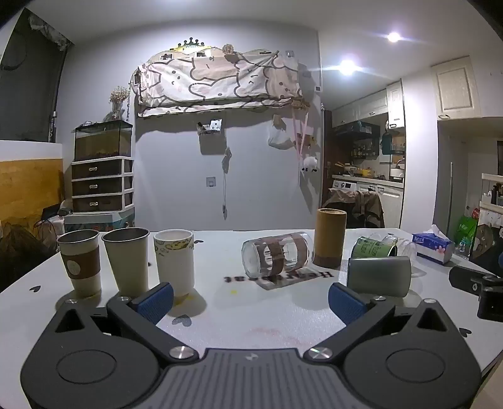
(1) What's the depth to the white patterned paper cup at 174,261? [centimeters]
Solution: About 33.0 cm.
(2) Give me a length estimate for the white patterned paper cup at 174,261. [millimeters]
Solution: About 113 mm, I think.
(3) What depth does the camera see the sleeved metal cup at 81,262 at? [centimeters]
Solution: Estimated at 29.9 cm.
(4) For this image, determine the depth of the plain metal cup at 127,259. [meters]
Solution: It's about 0.317 m away.
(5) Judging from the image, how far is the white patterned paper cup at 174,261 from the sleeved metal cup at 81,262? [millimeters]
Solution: Approximately 161 mm.
